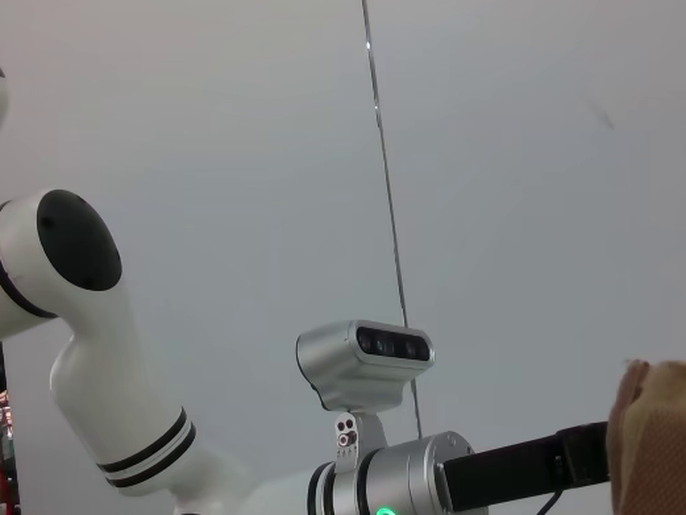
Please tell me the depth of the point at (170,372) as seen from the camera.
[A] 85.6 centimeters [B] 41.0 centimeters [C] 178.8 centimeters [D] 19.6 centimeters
[A]
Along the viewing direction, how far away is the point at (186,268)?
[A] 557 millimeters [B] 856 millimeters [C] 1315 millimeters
[B]
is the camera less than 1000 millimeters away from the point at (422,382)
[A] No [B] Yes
[B]
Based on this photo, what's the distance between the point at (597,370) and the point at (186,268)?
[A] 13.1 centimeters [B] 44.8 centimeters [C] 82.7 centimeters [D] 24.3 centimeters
[B]
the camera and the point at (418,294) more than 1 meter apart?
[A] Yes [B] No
[B]
